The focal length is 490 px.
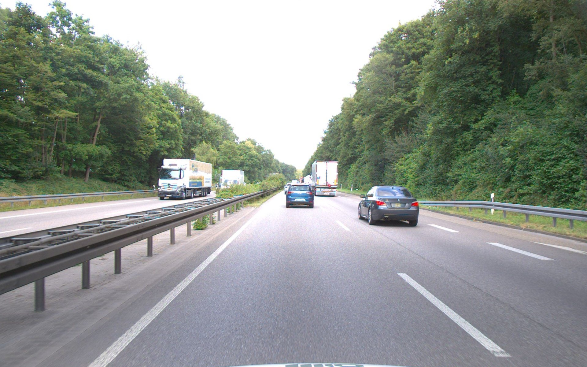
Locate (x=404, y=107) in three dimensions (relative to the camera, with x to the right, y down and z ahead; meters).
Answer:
(12.03, -7.90, 56.13)

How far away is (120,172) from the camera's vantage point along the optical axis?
59.0 metres

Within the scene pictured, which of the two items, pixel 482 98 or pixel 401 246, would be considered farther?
pixel 482 98

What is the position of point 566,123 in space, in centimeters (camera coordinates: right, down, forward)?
(1158, -236, 2130)

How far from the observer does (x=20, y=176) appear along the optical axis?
37877 mm

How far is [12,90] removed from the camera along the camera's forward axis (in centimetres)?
3741

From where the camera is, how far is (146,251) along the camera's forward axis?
37.9 ft

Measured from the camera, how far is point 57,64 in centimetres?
3844

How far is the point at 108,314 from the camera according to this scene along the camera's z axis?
5.74 m

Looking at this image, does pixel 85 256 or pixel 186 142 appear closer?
pixel 85 256

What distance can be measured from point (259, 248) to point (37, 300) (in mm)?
5684

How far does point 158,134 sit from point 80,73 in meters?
24.5

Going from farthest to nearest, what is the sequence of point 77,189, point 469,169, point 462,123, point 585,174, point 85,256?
point 77,189 > point 462,123 > point 469,169 > point 585,174 > point 85,256

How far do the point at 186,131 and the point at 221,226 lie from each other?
61979 millimetres

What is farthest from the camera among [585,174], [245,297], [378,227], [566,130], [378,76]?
[378,76]

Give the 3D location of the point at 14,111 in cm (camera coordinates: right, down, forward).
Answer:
(-2013, -467, 3505)

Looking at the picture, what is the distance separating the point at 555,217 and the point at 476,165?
1458 cm

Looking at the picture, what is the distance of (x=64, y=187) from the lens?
144 feet

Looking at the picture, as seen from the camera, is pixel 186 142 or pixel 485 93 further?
pixel 186 142

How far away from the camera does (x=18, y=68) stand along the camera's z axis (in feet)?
135

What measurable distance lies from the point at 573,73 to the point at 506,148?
17.5 feet

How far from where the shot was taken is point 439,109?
119ft

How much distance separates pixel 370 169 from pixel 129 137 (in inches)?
1282
